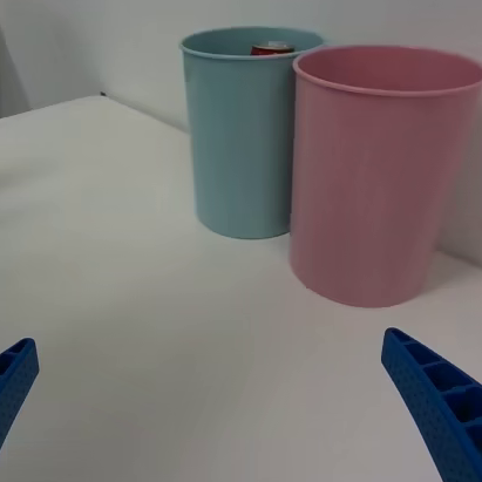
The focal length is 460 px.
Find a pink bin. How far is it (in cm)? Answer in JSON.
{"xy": [382, 189], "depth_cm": 38.8}
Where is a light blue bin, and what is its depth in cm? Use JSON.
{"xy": [242, 144], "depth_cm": 49.9}
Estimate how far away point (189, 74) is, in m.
0.498
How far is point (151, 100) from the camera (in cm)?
93.4
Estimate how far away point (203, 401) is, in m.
0.376
